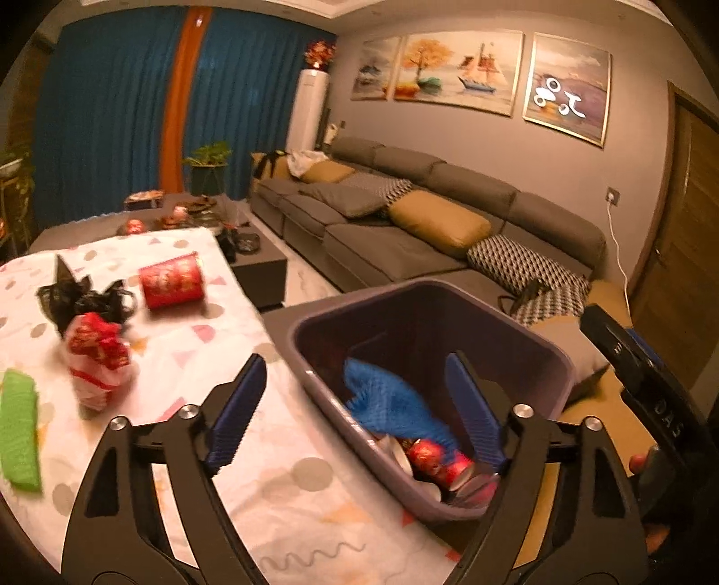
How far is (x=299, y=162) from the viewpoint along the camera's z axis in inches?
94.59

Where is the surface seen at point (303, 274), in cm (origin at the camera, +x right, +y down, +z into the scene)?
(-33.7, -7.8, 172.0)

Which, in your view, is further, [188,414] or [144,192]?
[144,192]

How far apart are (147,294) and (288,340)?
19.1 cm

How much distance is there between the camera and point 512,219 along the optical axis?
1.45 m

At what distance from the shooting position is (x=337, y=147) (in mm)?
2605

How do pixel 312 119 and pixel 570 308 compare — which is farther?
pixel 312 119

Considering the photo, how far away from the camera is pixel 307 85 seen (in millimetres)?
2510

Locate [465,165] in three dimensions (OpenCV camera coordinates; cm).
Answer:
(81.9, -90.9, 179.3)

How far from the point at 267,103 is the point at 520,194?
2.86 metres

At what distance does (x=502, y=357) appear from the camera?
29.3cm

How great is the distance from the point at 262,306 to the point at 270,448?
2.992ft

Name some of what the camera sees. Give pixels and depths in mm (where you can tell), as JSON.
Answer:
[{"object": "red can", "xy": [173, 281], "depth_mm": 269}, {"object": "black plastic bag", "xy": [85, 296]}, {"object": "potted plant", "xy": [209, 168], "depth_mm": 1036}, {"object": "wooden door", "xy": [688, 247]}, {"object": "green foam net", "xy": [18, 432]}, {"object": "dark bin", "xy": [314, 374]}]

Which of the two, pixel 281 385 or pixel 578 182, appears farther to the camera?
pixel 578 182

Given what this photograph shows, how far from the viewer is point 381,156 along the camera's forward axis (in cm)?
216.7

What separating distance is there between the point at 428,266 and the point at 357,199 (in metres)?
0.76

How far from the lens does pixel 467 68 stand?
1.51 m

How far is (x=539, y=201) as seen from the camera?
131.5 centimetres
